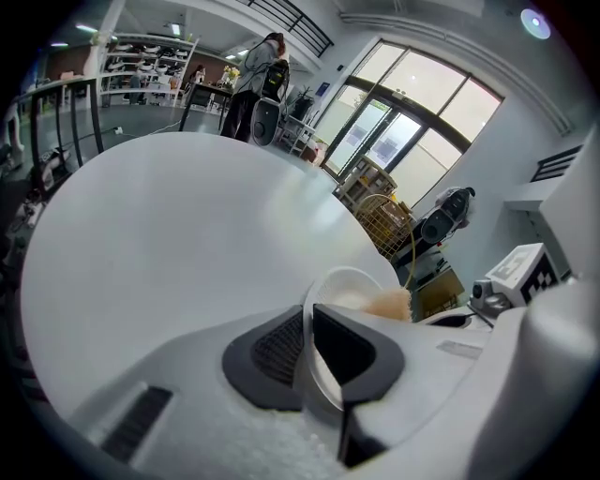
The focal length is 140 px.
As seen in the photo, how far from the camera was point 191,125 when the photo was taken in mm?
1720

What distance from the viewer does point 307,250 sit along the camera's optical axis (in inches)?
7.36

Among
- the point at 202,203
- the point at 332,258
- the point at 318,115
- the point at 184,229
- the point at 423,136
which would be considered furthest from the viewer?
the point at 318,115

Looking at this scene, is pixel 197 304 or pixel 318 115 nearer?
pixel 197 304

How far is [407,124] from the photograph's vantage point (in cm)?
228.8

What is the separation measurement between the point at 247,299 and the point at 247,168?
0.723 feet

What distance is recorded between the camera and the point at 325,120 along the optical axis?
3.40m

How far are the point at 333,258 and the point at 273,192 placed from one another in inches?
5.62

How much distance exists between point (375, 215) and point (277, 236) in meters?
2.49

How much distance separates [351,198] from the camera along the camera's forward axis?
6.667 feet

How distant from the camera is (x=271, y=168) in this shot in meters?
0.28

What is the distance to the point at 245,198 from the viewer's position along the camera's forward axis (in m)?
0.18

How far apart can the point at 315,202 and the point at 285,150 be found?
11.278 ft

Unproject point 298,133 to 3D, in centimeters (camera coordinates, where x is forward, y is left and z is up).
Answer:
(291.9, 15.6, 245.9)

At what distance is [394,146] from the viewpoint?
102.90 inches

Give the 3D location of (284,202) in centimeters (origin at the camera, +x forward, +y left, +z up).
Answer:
(22.6, 3.3, 5.6)

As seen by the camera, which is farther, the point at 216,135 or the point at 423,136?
the point at 423,136

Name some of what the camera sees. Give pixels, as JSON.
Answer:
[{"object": "person", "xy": [258, 66]}]
